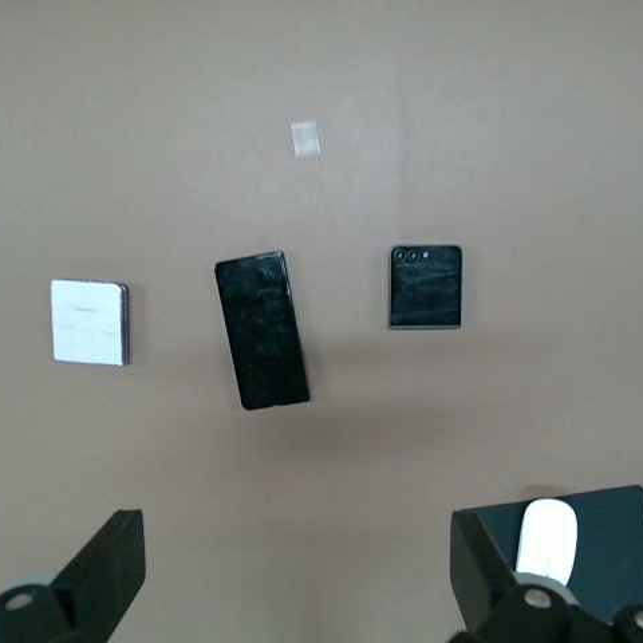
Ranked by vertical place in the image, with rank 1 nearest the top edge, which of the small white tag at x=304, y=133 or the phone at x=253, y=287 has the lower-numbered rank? the small white tag
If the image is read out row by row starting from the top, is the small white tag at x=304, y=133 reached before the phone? yes
